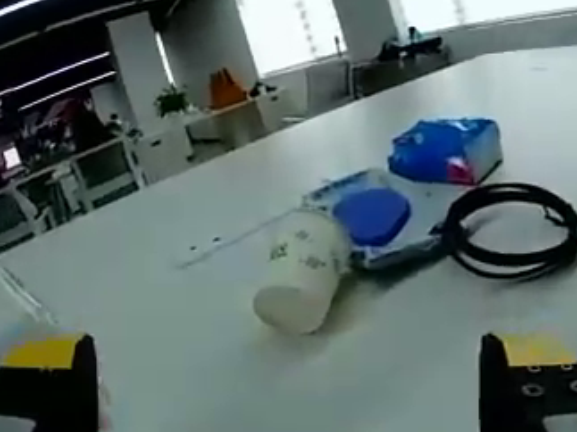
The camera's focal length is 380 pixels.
Shifting my gaze from the paper cup to the blue tissue pack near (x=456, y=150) in this shot, do my eyes move right or left? Answer: Right
Suppose the blue tissue pack and the paper cup swapped spots. In the image, which side of the paper cup would the blue tissue pack then be on: right or left? Answer: Left
